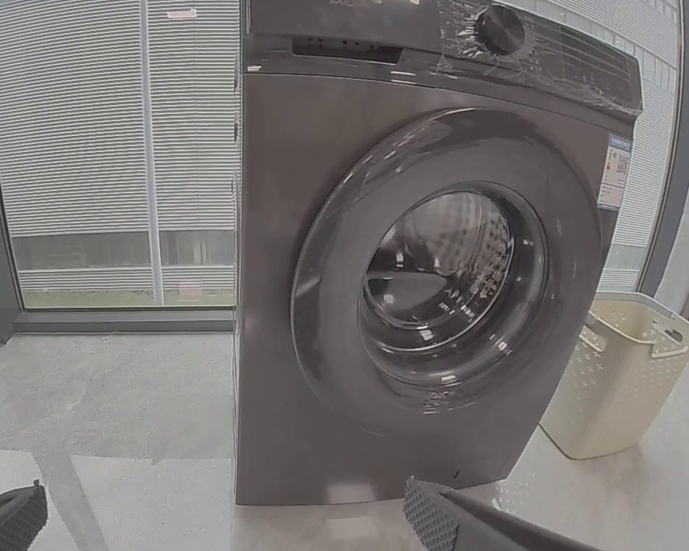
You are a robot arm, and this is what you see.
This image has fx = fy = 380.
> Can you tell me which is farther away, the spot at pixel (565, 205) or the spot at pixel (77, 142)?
the spot at pixel (77, 142)
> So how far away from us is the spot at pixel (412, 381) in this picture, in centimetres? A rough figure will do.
60 centimetres
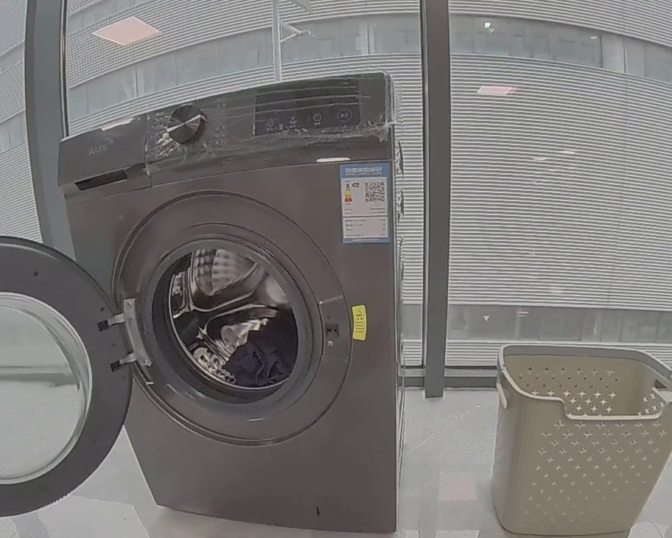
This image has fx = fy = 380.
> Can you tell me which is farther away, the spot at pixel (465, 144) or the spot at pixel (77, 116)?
the spot at pixel (77, 116)
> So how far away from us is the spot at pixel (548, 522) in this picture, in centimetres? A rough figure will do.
58 centimetres
